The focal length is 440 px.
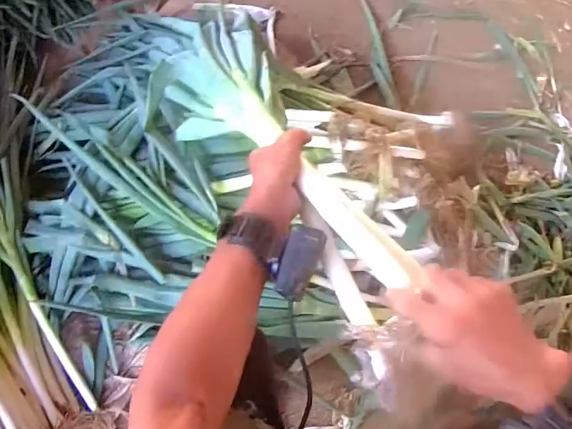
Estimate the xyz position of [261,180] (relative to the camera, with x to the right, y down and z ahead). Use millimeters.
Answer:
(-26, -34, 449)

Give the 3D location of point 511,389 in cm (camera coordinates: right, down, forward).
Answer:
(17.0, 13.9, 28.6)

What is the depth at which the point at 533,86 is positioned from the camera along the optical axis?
138.9 cm

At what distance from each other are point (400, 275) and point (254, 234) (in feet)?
0.46

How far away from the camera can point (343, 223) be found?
0.43 m

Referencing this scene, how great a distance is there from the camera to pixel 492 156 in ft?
3.93

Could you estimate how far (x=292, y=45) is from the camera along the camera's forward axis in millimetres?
1222

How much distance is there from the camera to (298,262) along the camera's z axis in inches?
15.75

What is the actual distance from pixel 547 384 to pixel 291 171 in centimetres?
32.5

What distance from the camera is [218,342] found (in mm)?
345

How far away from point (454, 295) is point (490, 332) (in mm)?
44

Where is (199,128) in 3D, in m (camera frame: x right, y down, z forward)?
(-0.144, -0.135, 0.677)

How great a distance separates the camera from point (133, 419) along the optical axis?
11.63 inches

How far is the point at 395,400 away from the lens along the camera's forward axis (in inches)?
32.99

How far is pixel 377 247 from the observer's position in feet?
1.30
